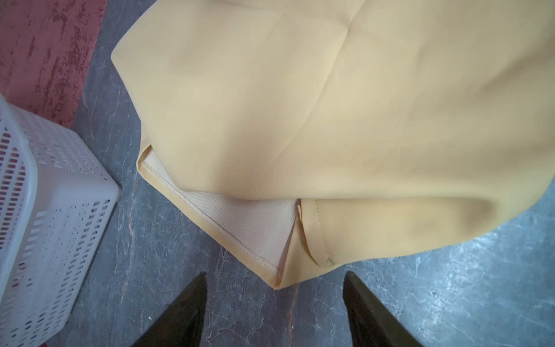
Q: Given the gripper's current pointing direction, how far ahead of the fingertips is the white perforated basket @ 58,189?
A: 12.9 cm
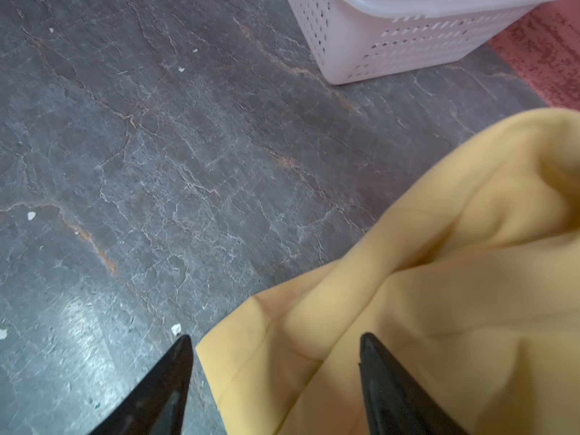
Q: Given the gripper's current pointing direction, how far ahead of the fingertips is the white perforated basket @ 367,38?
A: 17.8 cm
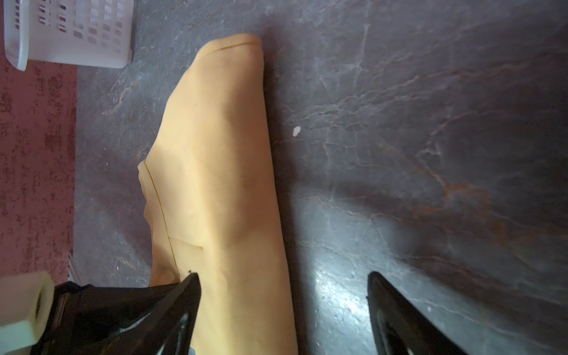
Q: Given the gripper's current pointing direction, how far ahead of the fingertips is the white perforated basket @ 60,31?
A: 20.4 cm
